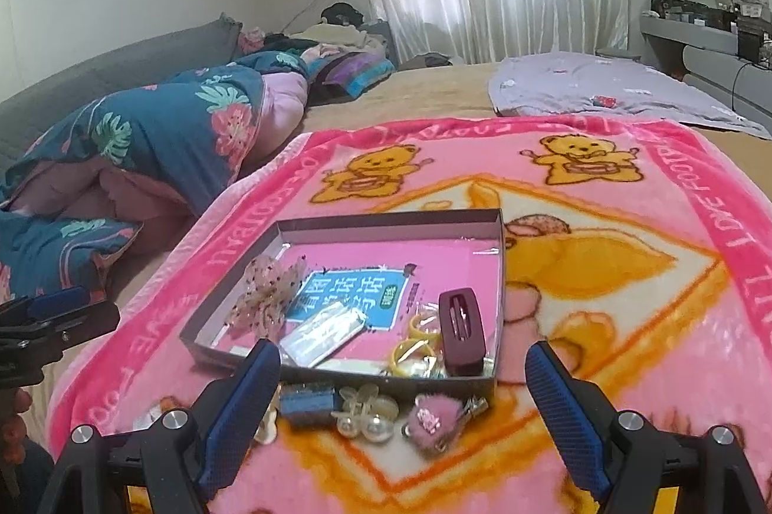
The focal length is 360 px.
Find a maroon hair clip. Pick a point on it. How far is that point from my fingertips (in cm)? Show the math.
Where the fingertips would meet: at (404, 350), depth ~ 12.9 cm
Maroon hair clip: at (459, 315), depth ~ 29.8 cm
Forward = object depth - fingertip depth = 29.8 - 12.9 = 16.9 cm
Right of the fingertips ~ 4.7 cm
Down from the fingertips ~ 1.7 cm
Straight-line distance = sqrt(forward**2 + right**2 + down**2) = sqrt(16.9**2 + 4.7**2 + 1.7**2) = 17.6 cm
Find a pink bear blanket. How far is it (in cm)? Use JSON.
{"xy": [653, 264], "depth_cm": 31.8}
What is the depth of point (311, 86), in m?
1.293
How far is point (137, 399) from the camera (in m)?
0.293
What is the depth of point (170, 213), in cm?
63.2
